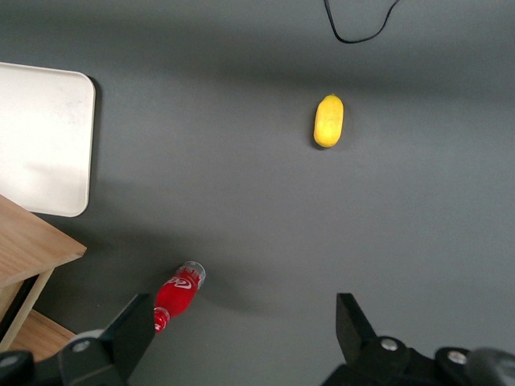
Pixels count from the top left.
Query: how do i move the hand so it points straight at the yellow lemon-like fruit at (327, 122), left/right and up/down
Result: right 4.7 inches / up 4.9 inches
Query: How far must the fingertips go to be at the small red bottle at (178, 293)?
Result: 14.2 inches
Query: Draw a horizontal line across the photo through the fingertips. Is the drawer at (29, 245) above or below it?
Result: above
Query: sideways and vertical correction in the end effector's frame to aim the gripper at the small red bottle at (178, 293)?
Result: left 4.8 inches / down 5.6 inches
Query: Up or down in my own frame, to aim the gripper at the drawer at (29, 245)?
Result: down
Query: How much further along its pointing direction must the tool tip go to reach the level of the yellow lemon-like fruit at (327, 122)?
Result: 15.0 inches
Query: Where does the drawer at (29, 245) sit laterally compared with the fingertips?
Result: left 10.4 inches
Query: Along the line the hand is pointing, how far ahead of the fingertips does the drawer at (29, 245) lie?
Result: 8.0 inches
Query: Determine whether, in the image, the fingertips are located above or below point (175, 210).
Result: below
